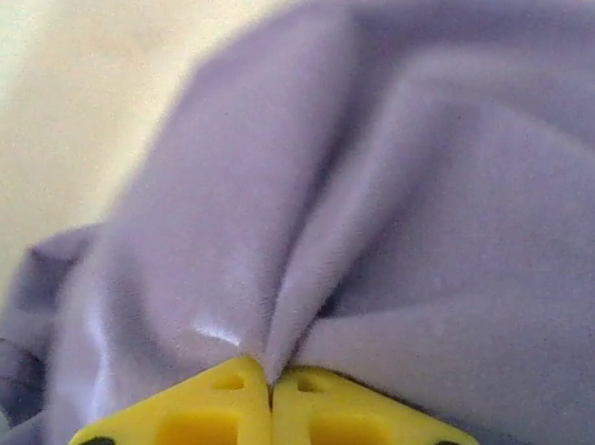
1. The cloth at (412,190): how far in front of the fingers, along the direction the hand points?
2.8 centimetres
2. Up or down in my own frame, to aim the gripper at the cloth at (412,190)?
up
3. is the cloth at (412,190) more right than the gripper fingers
yes
